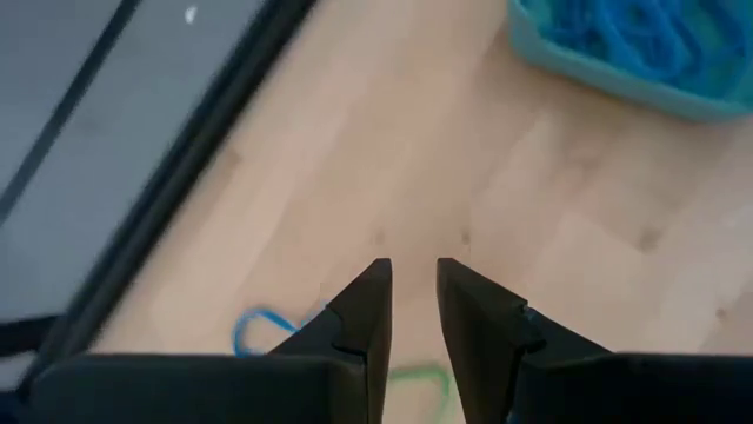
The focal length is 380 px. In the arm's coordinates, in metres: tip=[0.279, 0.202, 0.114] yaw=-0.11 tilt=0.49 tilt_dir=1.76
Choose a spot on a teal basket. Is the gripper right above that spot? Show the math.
Teal basket: at (684, 104)
Spot straight below the gripper: (428, 271)
Gap right in the picture ≈ 0.126 m
Gap up in the picture ≈ 0.081 m
Picture right, in the arm's axes = (cos(yaw), sin(yaw)) = (cos(-0.11), sin(-0.11)) = (0.994, -0.110)
Picture up, in the arm's axes = (-sin(yaw), cos(yaw)) = (0.110, 0.994)
Move = gap right × picture right + gap up × picture up = 0.126 × (0.994, -0.110) + 0.081 × (0.110, 0.994) = (0.134, 0.067) m
Goal = tip + move = (0.279, 0.202) + (0.134, 0.067) = (0.413, 0.269) m
Length of the move = √(0.134² + 0.067²) = 0.150 m
Lined up (within 0.02 m)? 0.150 ≥ 0.02, so no
